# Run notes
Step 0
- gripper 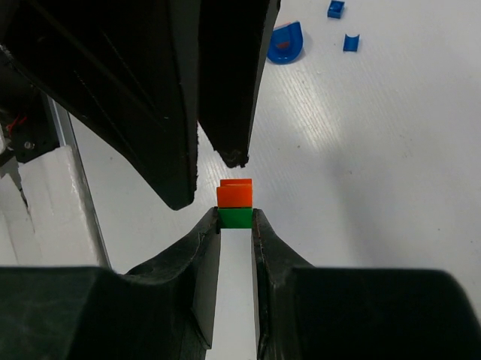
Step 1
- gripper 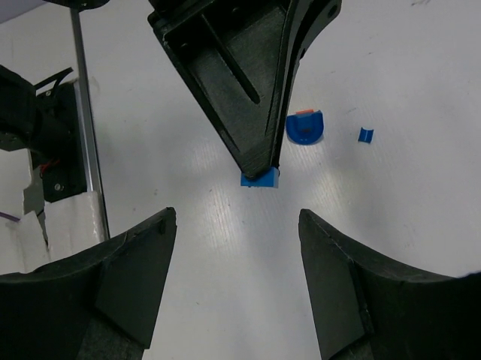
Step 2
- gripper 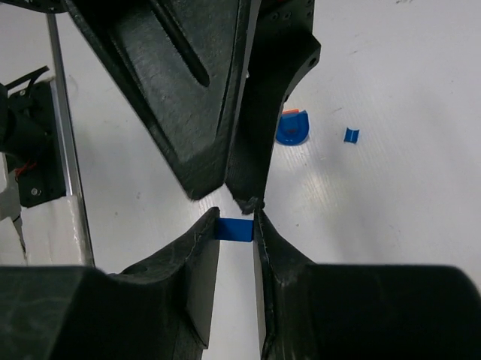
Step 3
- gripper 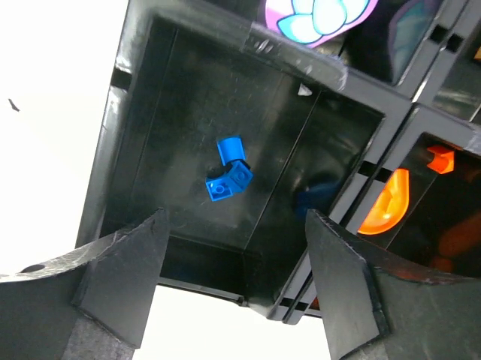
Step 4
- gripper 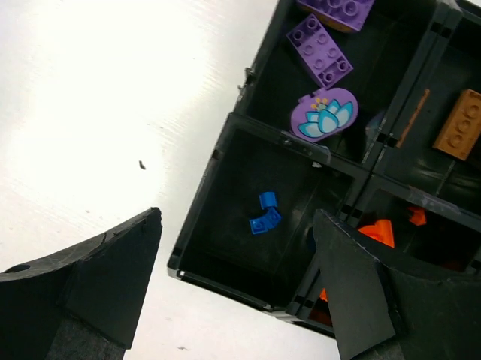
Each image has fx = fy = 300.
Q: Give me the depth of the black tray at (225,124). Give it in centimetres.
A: 22.5
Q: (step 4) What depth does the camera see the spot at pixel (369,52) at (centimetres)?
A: 29.2
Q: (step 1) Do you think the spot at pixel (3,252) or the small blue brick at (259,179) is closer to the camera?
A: small blue brick at (259,179)
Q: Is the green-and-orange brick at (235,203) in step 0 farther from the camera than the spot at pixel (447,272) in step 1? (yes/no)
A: no
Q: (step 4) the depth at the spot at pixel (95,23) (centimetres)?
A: 29.1
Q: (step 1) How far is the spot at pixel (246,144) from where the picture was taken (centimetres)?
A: 13.9
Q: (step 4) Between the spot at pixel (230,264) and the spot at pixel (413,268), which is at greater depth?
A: spot at pixel (230,264)
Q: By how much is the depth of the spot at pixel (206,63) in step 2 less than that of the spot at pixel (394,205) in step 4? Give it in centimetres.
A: 22.4
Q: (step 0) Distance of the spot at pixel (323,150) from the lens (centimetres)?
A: 33.4
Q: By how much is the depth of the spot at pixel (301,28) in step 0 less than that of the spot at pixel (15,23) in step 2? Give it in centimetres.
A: 16.3
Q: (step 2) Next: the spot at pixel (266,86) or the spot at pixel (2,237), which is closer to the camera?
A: spot at pixel (266,86)
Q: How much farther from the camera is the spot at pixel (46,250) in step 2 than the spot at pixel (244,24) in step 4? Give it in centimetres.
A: 12.6
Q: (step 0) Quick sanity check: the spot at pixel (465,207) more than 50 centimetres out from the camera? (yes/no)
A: no
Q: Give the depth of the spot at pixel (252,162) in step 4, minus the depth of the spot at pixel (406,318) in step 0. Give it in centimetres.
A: 28.0
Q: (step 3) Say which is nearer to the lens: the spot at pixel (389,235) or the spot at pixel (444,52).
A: spot at pixel (444,52)
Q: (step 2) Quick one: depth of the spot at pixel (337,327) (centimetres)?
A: 2.9
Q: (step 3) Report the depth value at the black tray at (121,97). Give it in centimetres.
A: 11.2
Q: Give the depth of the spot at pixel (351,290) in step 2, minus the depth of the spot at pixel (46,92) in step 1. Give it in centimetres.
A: -47.1
